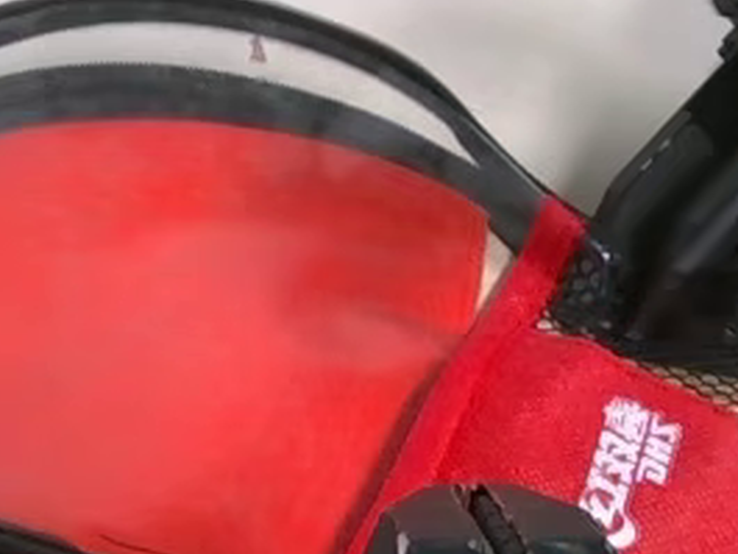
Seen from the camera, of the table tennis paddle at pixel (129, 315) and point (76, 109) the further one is point (76, 109).
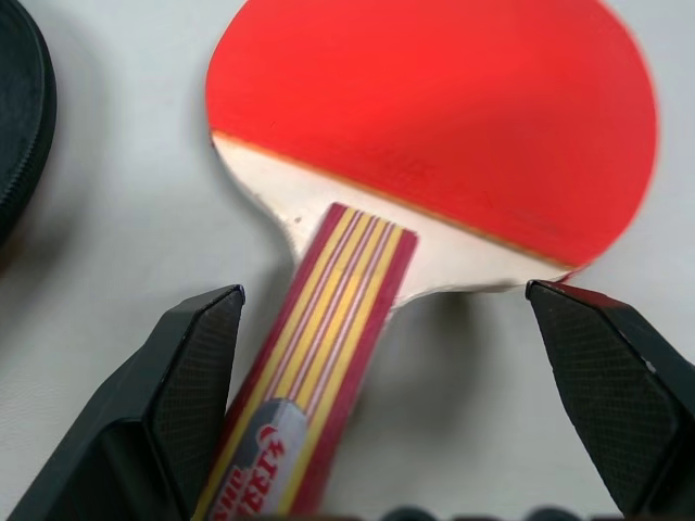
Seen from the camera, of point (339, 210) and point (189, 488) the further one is point (339, 210).
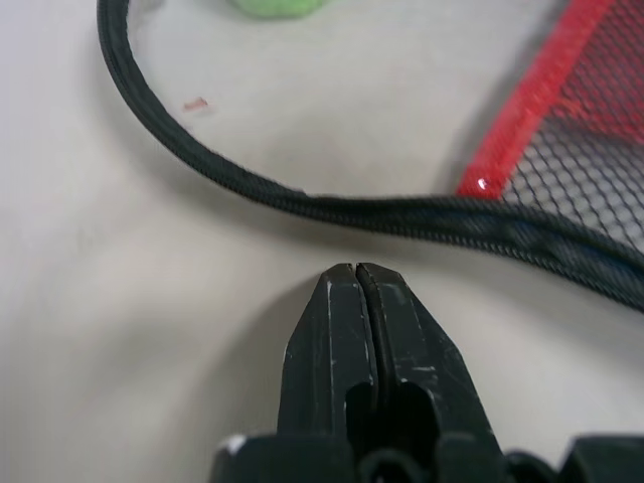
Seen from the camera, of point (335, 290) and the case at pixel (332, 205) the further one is the case at pixel (332, 205).
